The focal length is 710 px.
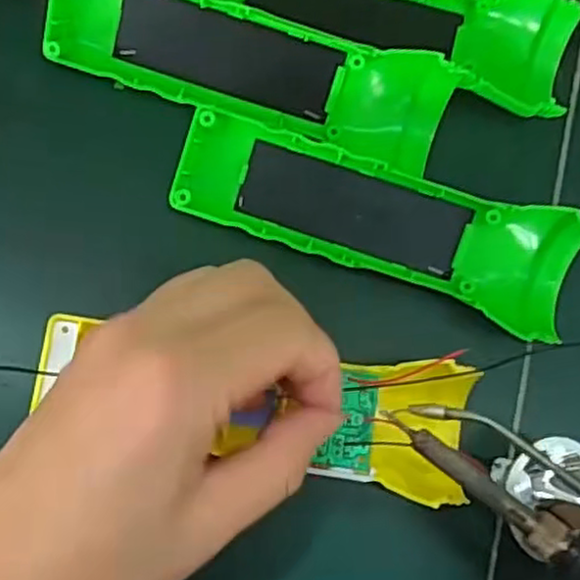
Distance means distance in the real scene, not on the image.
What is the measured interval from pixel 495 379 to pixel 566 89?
0.13 meters

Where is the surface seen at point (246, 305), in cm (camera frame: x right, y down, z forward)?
(-1.3, 0.5, 20.9)

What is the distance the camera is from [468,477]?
23.2cm

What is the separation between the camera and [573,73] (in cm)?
31.9

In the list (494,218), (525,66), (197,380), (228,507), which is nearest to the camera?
(197,380)

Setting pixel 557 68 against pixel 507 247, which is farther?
pixel 557 68

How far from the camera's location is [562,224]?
10.84 inches

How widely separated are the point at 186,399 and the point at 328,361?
56 millimetres

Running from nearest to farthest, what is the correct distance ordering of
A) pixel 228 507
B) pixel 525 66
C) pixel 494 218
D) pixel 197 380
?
pixel 197 380
pixel 228 507
pixel 494 218
pixel 525 66

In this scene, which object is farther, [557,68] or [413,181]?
[557,68]

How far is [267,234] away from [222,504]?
0.11 m

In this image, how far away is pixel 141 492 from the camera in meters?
0.18

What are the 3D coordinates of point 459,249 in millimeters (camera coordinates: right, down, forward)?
(69, -16, 288)

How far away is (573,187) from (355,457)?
153 millimetres

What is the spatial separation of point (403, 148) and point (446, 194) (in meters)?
0.04

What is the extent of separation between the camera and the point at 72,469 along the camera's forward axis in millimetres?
179

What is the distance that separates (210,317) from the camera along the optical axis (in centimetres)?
20.2

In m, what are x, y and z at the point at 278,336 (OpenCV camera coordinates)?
(-0.003, 0.013, 0.201)

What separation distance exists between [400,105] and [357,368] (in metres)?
0.11

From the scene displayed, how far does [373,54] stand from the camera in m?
0.27

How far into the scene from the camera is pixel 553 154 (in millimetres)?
314

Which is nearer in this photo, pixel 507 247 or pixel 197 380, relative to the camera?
pixel 197 380

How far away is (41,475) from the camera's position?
0.18 m
